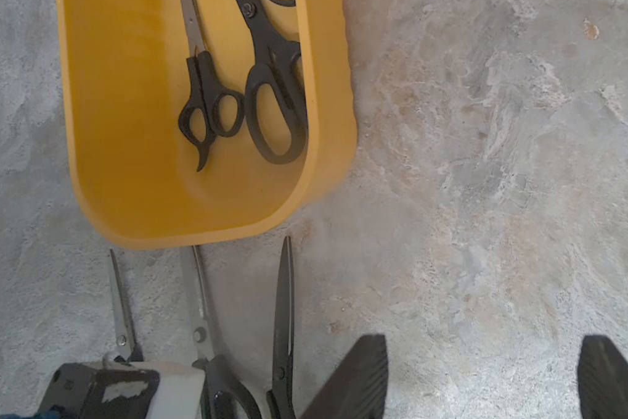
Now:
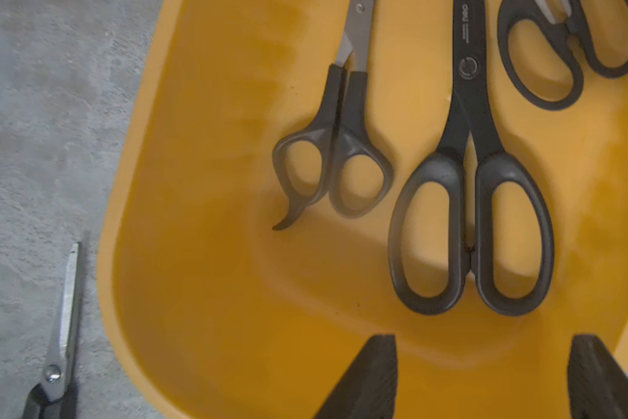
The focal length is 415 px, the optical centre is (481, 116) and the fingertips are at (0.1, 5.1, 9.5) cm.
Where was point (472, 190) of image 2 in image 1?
[283, 75]
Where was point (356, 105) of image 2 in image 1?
[209, 72]
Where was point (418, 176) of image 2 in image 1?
[252, 87]
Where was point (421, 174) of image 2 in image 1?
[253, 85]
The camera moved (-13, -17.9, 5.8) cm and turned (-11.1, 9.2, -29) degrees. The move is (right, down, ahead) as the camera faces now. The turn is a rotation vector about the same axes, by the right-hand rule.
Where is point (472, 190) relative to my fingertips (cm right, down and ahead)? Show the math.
Same point in image 1: (283, 75)
Lens distortion: small
Without the rotation = (283, 75) rotated by (11.1, -9.2, 29) degrees = (255, -140)
Disparity in y = -140 − 190 = -330 px
Pixels from centre = -140 − 116 = -256 px
Depth = (focal length × move down − pixels from centre × move ahead) ÷ disparity = (415 × (-17.9) − (-256) × 5.8) ÷ (-330) = (-7428.5 − (-1484.8)) ÷ (-330) = -5943.7 ÷ (-330) = 18.0 cm
Right of the camera ≈ -0.4 cm
Down from the camera ≈ 3.0 cm
From the fingertips = (right, down, depth) − fingertips = (-0.4, 3.0, 18.0) − (0.1, 5.1, 9.5) = (-0.5, -2.1, 8.5) cm
Between the fingers? no
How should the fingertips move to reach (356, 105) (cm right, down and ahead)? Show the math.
Same point in image 1: (209, 72)
Lens distortion: small
Without the rotation = (209, 72) rotated by (11.1, -9.2, 29) degrees = (170, -196)
Disparity in y = -196 − 105 = -301 px
Pixels from centre = -196 − 116 = -312 px
Depth = (focal length × move down − pixels from centre × move ahead) ÷ disparity = (415 × (-17.9) − (-312) × 5.8) ÷ (-301) = (-7428.5 − (-1809.6)) ÷ (-301) = -5618.9 ÷ (-301) = 18.7 cm
Right of the camera = (x − centre x) × depth ÷ focal length = (356 − 481) × 18.7 ÷ 415 = -5.6 cm
Down from the camera = (y − centre y) × depth ÷ focal length = (105 − 116) × 18.7 ÷ 415 = -0.5 cm
From the fingertips = (right, down, depth) − fingertips = (-5.6, -0.5, 18.7) − (0.1, 5.1, 9.5) = (-5.7, -5.6, 9.2) cm
Between the fingers? no
